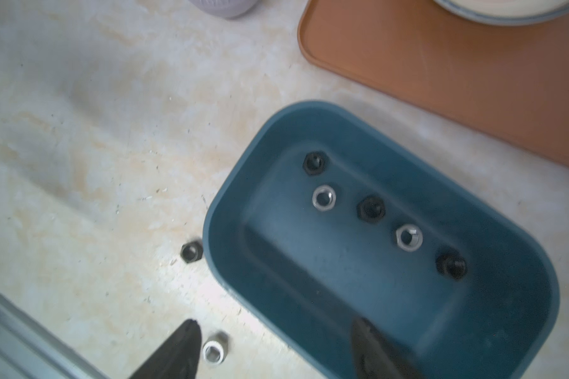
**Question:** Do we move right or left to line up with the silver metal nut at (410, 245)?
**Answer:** right

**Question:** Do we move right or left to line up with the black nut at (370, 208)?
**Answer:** right

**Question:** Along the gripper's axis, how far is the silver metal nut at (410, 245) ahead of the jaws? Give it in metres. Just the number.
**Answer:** 0.106

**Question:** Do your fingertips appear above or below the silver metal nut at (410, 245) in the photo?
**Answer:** below

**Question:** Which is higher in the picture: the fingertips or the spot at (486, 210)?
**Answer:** the spot at (486, 210)

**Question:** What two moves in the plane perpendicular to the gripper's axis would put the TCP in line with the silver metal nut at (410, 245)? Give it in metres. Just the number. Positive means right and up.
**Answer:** 0.129, -0.041

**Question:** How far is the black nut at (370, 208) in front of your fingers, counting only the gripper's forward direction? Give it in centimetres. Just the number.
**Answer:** 12.5

